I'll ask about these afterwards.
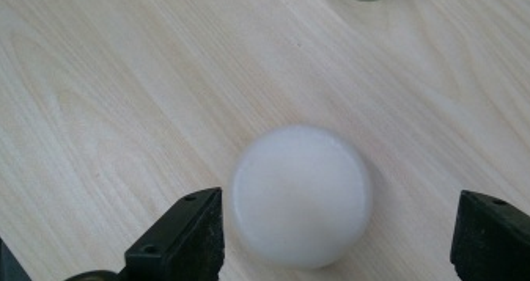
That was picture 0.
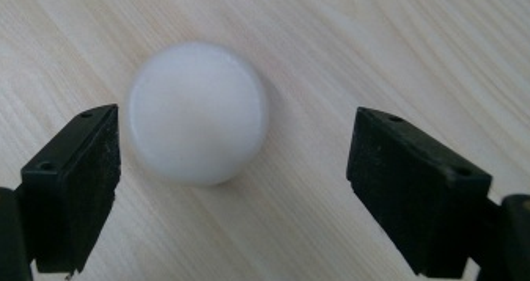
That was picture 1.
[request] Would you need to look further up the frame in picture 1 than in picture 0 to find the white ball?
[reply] yes
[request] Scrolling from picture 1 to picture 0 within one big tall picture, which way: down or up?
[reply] up
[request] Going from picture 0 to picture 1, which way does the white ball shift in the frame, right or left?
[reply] left
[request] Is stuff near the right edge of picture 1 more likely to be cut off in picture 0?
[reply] yes
